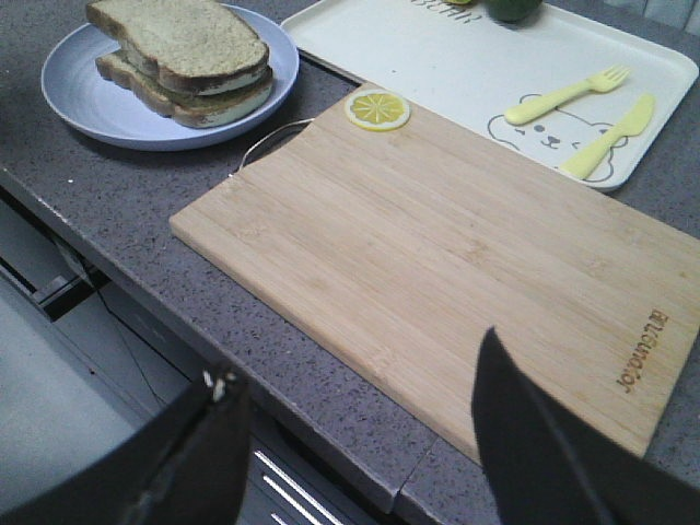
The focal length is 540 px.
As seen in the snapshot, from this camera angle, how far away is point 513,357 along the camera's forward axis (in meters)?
0.327

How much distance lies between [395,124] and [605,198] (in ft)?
0.582

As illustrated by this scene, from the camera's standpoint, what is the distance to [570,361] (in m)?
0.326

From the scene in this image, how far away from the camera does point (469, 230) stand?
15.44 inches

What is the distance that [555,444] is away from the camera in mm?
78

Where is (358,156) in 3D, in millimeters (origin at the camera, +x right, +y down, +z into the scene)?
(9, -76, 438)

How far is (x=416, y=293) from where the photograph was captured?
0.354 metres

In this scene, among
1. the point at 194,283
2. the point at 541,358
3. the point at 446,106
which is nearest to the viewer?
the point at 541,358

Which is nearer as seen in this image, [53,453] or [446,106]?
[446,106]

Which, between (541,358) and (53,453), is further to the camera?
(53,453)

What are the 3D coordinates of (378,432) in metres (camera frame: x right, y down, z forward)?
(0.018, 0.105, 0.310)

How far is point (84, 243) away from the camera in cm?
40.5

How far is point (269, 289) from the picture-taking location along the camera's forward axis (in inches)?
13.94

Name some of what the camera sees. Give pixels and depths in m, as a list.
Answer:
- yellow fork (568, 92): 0.519 m
- sandwich (181, 56): 0.447 m
- tray (438, 66): 0.555 m

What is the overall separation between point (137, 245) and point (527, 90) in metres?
0.391

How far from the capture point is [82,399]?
1.159 metres

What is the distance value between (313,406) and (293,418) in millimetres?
14

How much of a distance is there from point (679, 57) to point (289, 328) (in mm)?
511
